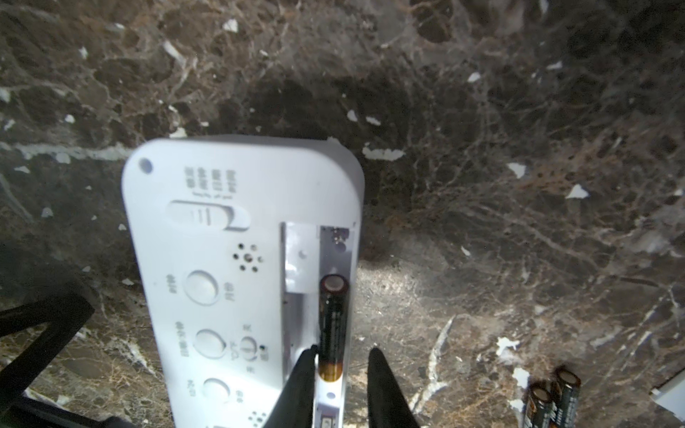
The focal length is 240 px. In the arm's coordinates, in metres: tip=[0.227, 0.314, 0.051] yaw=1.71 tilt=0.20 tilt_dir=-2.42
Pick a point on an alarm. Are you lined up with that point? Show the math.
Alarm: at (222, 259)
Spot straight below the gripper: (340, 357)
Error right in the image ≈ -0.036 m
Error up in the image ≈ 0.042 m
Image right, in the arm's axes = (cos(yaw), sin(yaw)) = (cos(1.71), sin(1.71)) = (-0.139, 0.990)
Image up, in the arm's axes = (-sin(yaw), cos(yaw)) = (-0.990, -0.139)
Move = error right × image right + error up × image up = -0.036 × (-0.139, 0.990) + 0.042 × (-0.990, -0.139) = (-0.037, -0.041) m
Goal = tip + move = (0.227, 0.314) + (-0.037, -0.041) = (0.190, 0.273) m
Length of the move = √((-0.037)² + (-0.041)²) = 0.055 m
Lined up (within 0.02 m)? 0.055 ≥ 0.02, so no
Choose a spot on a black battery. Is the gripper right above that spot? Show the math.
Black battery: at (333, 319)
Spot straight below the gripper: (340, 357)
Error right in the image ≈ -0.001 m
Error up in the image ≈ 0.022 m
Image right, in the arm's axes = (cos(yaw), sin(yaw)) = (cos(1.71), sin(1.71)) = (-0.139, 0.990)
Image up, in the arm's axes = (-sin(yaw), cos(yaw)) = (-0.990, -0.139)
Move = error right × image right + error up × image up = -0.001 × (-0.139, 0.990) + 0.022 × (-0.990, -0.139) = (-0.022, -0.004) m
Goal = tip + move = (0.227, 0.314) + (-0.022, -0.004) = (0.205, 0.310) m
Length of the move = √((-0.022)² + (-0.004)²) = 0.022 m
Lined up (within 0.02 m)? 0.022 ≥ 0.02, so no
